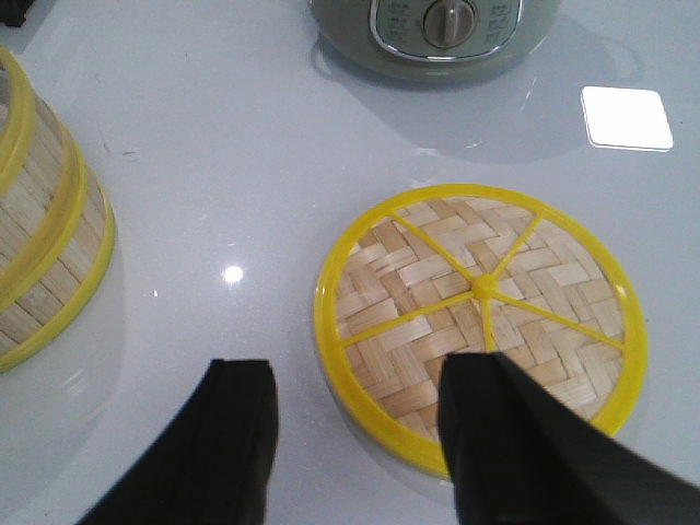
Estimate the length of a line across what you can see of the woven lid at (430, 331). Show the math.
True size ≈ 22.1 cm
Edge pixels: (320, 358), (630, 284)
Size in the image = sqrt((630 - 320)^2 + (358 - 284)^2) = 319 px
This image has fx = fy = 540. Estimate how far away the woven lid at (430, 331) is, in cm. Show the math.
Distance = focal length * true size / size in the image = 540 * 22.1 / 319 = 37.4 cm
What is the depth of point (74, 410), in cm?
34.6
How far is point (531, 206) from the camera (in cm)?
41.3
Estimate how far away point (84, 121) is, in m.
0.483
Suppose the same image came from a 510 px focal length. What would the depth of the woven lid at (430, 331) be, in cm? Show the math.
Distance = focal length * true size / size in the image = 510 * 22.1 / 319 = 35.3 cm
